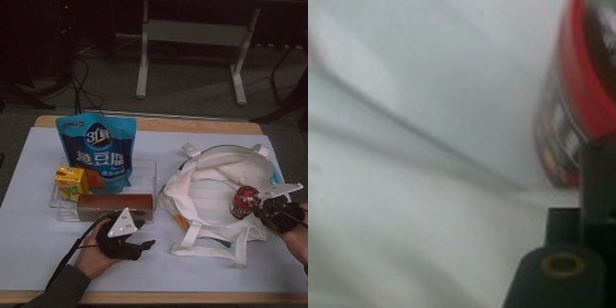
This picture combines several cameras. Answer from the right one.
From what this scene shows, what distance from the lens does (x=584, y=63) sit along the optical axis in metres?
0.108

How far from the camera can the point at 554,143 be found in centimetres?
14.1

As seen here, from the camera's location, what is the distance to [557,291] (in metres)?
0.067

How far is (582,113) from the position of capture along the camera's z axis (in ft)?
0.331

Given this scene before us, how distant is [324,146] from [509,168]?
0.056m

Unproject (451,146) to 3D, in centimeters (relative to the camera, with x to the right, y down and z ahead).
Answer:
(-0.2, -0.2, 18.0)

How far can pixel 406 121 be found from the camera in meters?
0.182

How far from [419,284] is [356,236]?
2.2 centimetres

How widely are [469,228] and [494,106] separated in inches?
1.87

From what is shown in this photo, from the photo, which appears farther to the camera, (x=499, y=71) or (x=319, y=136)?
(x=499, y=71)

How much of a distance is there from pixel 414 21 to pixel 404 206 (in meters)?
0.069

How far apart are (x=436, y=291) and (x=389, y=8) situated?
0.098 m

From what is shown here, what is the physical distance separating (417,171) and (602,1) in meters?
0.076

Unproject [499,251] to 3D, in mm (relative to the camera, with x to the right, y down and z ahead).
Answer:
(11, 27, 154)

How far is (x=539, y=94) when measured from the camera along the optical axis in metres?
0.185

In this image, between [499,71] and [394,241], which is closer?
[394,241]

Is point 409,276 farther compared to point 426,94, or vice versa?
point 426,94

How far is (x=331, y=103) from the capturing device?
0.168 metres

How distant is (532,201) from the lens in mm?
163

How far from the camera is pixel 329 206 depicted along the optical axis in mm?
158

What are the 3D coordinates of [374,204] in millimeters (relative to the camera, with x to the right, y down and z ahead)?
(-23, 14, 158)
